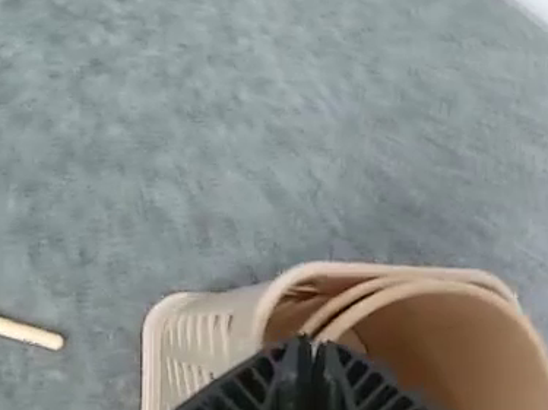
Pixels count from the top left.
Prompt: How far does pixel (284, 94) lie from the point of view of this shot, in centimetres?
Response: 33.1

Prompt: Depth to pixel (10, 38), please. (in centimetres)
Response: 29.4

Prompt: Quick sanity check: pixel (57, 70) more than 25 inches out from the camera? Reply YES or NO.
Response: NO

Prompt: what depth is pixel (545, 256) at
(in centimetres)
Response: 36.8

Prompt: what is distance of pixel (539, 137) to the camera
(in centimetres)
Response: 38.1

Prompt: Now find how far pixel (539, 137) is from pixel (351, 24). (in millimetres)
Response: 133

